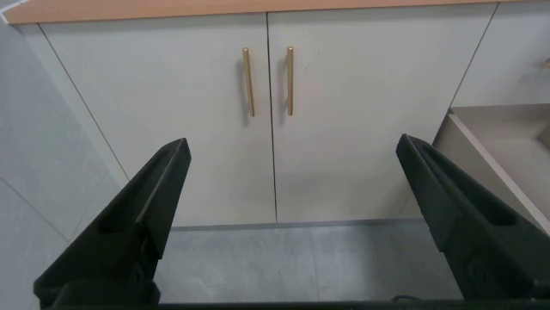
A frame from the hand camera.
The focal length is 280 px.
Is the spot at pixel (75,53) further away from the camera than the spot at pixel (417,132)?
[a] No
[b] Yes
[a] No
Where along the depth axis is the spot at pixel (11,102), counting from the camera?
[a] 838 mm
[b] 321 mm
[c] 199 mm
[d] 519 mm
[d] 519 mm
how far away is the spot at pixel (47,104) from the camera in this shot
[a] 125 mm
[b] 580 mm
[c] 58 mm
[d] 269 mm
[b] 580 mm
